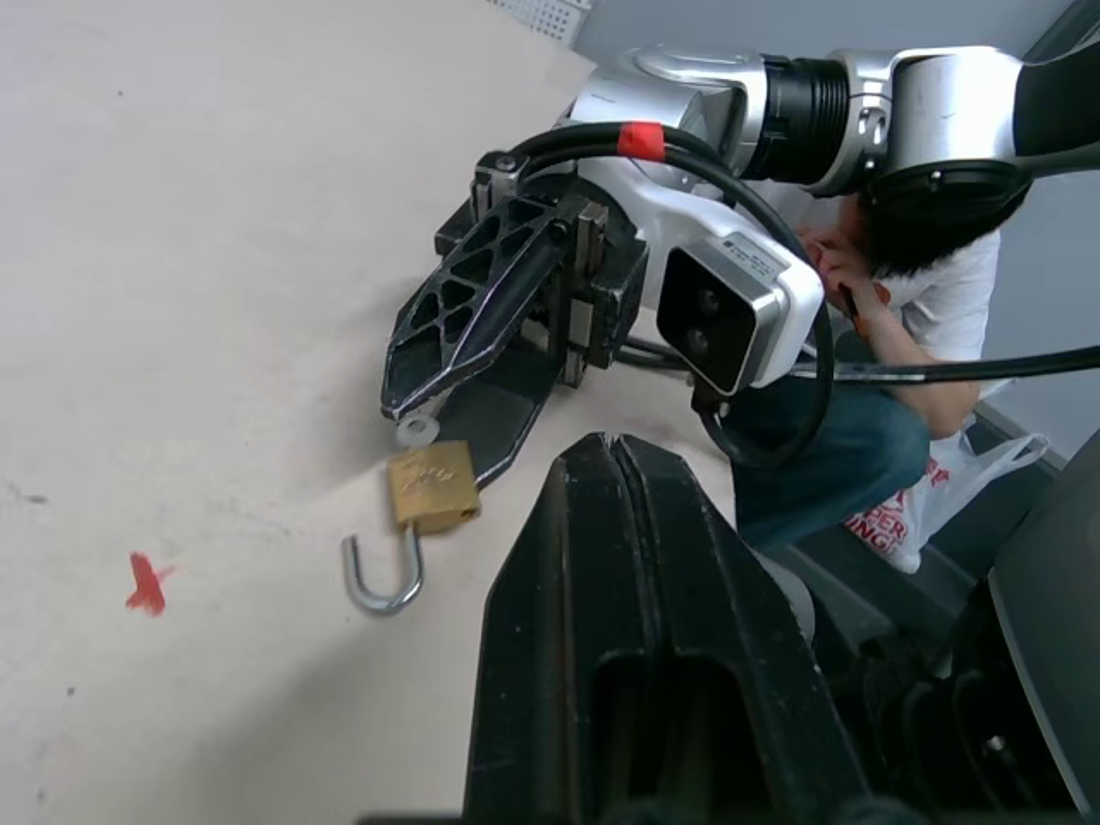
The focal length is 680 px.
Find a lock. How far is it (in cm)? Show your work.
Pixel: (433, 485)
Opposite edges: (392, 496), (475, 480)
Size in the image = √((475 − 392)² + (496 − 480)²) = 85 px
Actual size ≈ 2.5 cm
Depth = focal length × actual size ÷ size in the image = 680 × 2.5 ÷ 85 = 20.0 cm
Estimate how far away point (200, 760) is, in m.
0.140
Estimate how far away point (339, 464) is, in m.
0.206
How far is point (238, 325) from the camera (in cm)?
22.1
